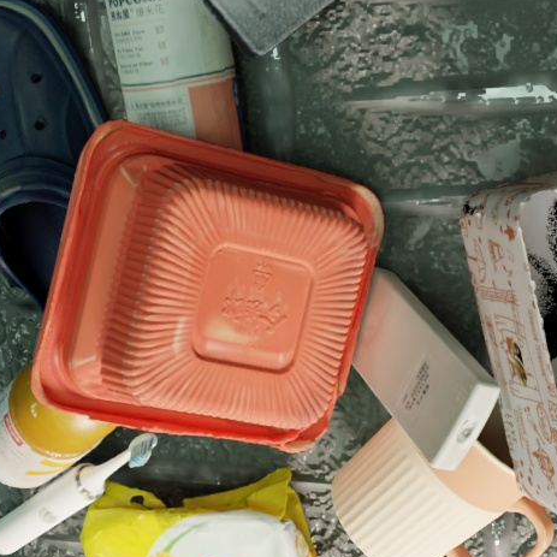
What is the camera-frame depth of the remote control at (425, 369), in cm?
61.9
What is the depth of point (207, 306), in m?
0.56
